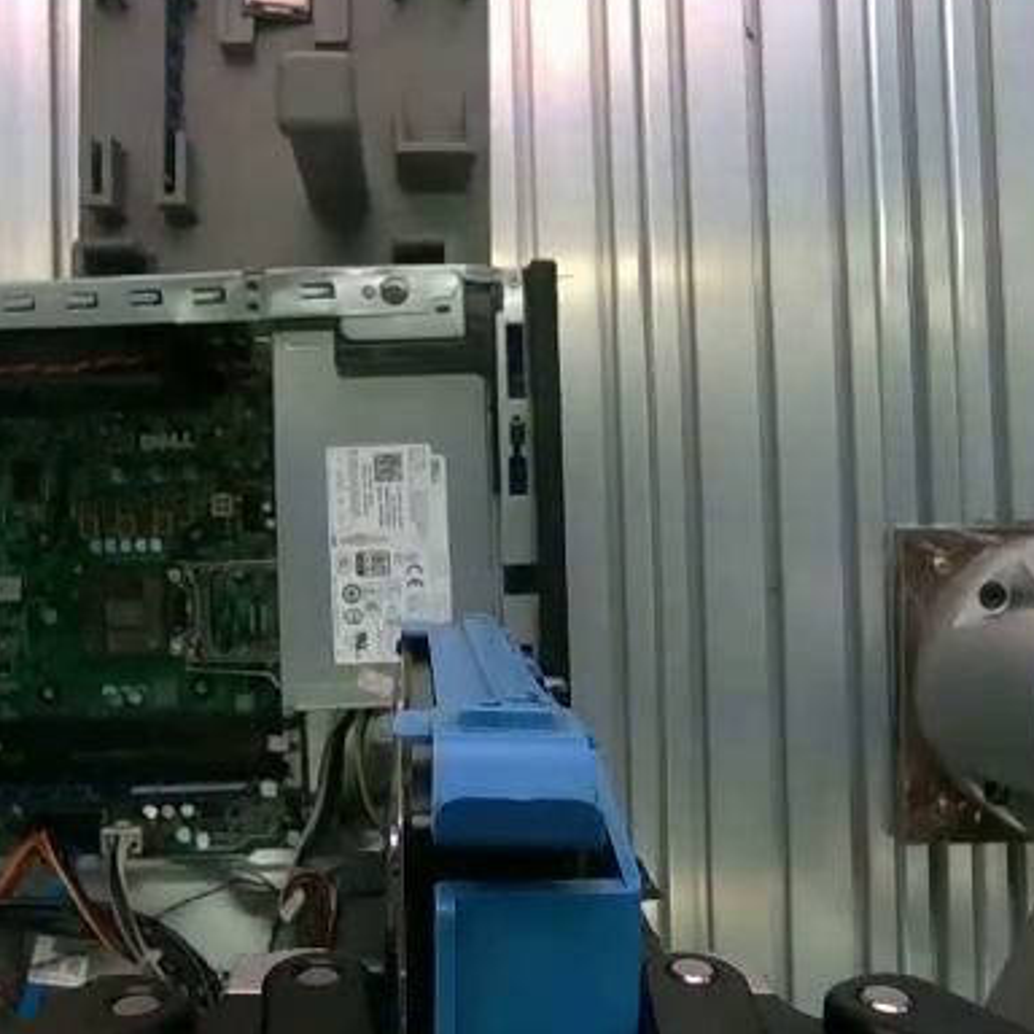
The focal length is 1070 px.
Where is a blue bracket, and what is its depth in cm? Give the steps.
Position in the image: (539, 957)
Edge pixels: (437, 883), (638, 862)
Size in the image = sqrt((638 - 437)^2 + (883 - 862)^2) = 202 px
True size ≈ 2.2 cm
Depth = focal length * true size / size in the image = 1070 * 2.2 / 202 = 11.7 cm
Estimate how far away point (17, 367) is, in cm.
37.7
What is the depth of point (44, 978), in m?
0.47
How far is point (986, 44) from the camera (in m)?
0.55
